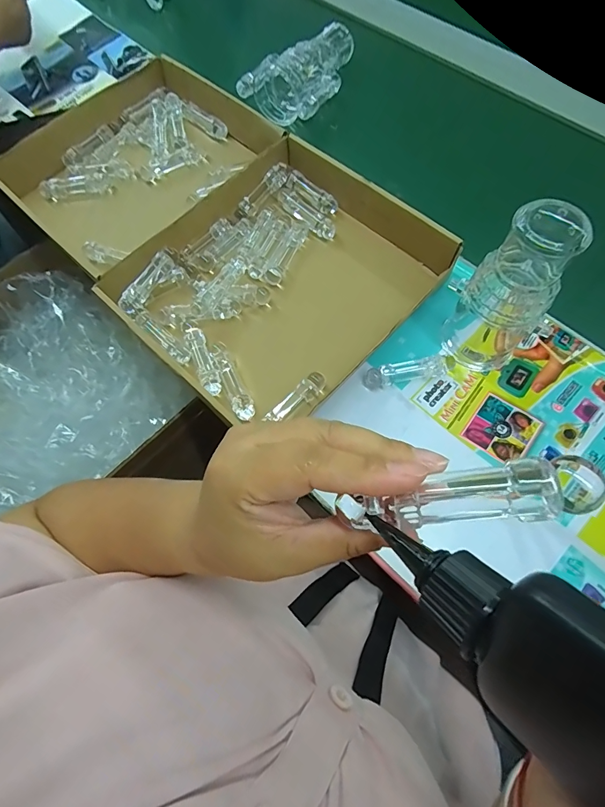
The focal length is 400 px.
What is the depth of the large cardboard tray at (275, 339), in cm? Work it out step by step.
Opposite edges: (182, 377), (374, 184)
Physical size: about 32.6 cm
Size in pixels = sqrt((374 - 182)^2 + (377 - 184)^2) = 272 px
Depth = focal length * physical size / size in pixels = 400 * 32.6 / 272 = 47.9 cm
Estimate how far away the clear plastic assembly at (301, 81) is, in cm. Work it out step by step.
Opposite edges: (258, 110), (351, 35)
Physical size: about 17.9 cm
Size in pixels = sqrt((351 - 258)^2 + (110 - 35)^2) = 119 px
Depth = focal length * physical size / size in pixels = 400 * 17.9 / 119 = 60.2 cm
